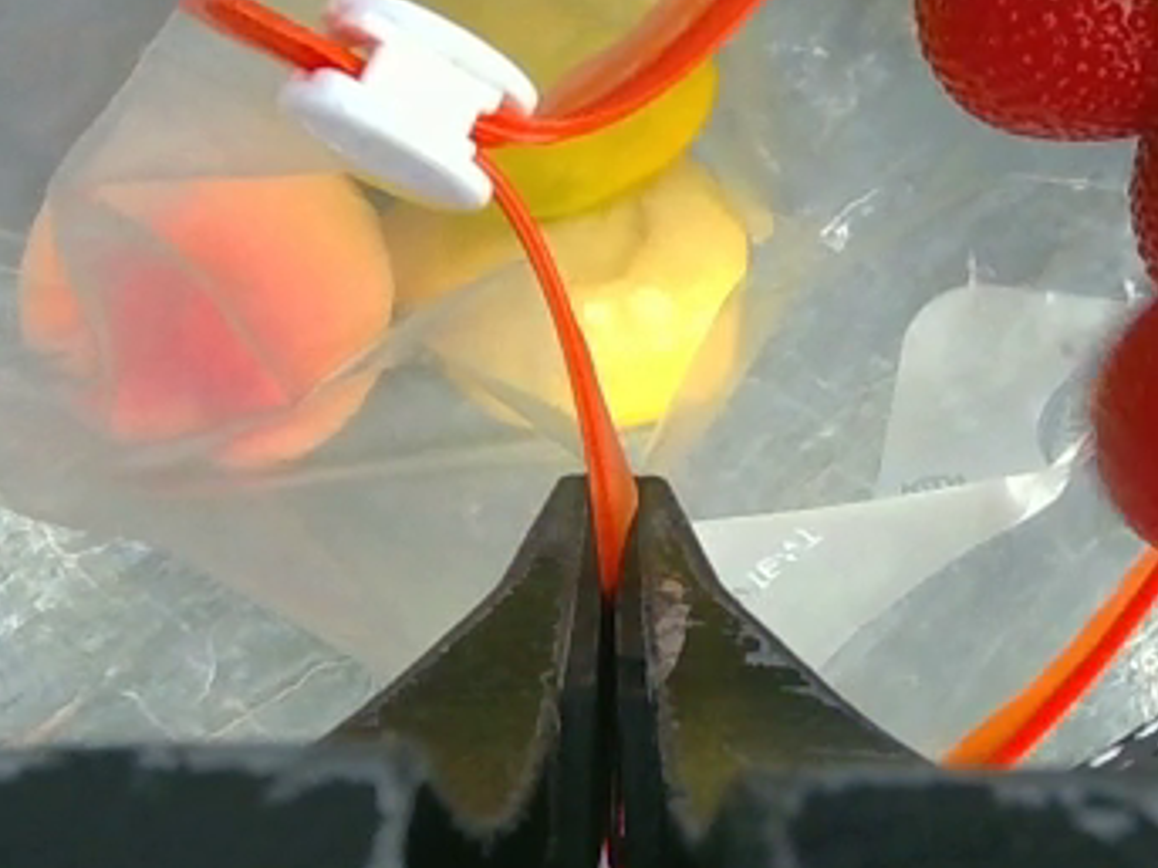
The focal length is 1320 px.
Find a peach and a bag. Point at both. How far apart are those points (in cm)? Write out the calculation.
Peach: at (211, 305), depth ≈ 31.9 cm
Bag: at (65, 238), depth ≈ 31.5 cm
Difference across the image ≈ 3.7 cm
Depth difference = 31.9 − 31.5 = 0.4 cm
Distance = √(difference across the image² + depth difference²) = √(3.7² + 0.4²) = 3.7 cm
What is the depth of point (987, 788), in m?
0.033
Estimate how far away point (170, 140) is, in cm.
31.5
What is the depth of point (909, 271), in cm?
39.5
